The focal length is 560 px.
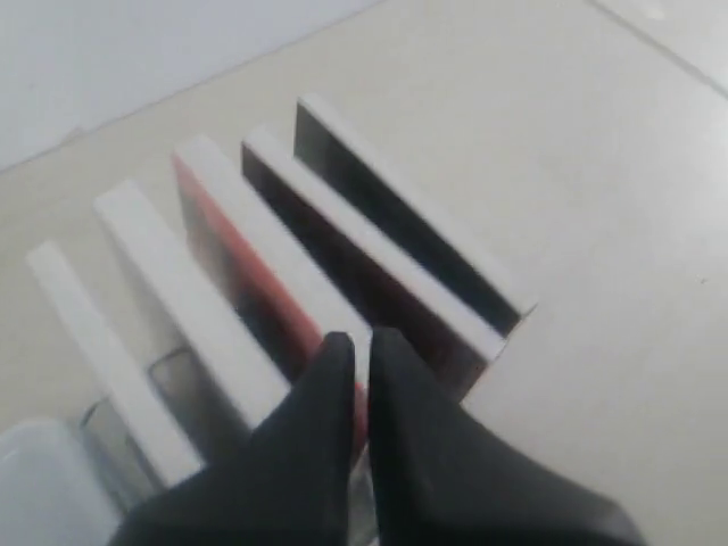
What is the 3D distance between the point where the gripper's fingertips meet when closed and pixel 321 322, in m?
0.09

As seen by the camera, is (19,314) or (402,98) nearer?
(19,314)

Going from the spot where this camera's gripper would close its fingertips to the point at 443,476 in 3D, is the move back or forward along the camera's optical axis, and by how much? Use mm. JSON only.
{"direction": "back", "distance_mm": 56}

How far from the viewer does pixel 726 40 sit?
651mm

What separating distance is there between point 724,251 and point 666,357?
0.13 meters

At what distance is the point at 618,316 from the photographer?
1.478 feet

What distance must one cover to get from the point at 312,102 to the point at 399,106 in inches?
12.16

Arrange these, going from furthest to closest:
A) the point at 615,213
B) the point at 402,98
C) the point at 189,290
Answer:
the point at 402,98 → the point at 615,213 → the point at 189,290

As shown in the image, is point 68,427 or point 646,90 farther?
point 646,90

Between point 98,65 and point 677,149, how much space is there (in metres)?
0.55

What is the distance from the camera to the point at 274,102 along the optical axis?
0.56 meters

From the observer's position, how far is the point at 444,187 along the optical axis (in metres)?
0.51

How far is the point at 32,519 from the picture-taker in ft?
1.13

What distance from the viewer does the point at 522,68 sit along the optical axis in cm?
60.4

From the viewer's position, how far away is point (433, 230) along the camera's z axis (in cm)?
23.6

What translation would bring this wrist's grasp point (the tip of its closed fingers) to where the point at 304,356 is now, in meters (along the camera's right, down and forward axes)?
(-0.026, 0.013, 0.112)

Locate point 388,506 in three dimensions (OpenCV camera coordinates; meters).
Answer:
(0.004, 0.040, 0.088)

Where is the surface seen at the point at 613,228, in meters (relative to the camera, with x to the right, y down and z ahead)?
(0.222, -0.017, 0.498)

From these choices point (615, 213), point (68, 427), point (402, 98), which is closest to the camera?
point (68, 427)

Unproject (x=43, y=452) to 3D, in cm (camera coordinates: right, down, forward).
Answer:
(-20.7, 13.3, 36.8)

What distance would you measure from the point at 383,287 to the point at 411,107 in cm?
37.7

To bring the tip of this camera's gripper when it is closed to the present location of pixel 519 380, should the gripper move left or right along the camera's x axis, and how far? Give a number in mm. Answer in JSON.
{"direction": "right", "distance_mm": 115}

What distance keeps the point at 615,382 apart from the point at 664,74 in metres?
0.37

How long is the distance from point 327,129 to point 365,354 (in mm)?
117

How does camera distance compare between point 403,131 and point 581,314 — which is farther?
point 403,131

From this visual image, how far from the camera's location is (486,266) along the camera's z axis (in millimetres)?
223

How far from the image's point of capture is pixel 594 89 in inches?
23.32
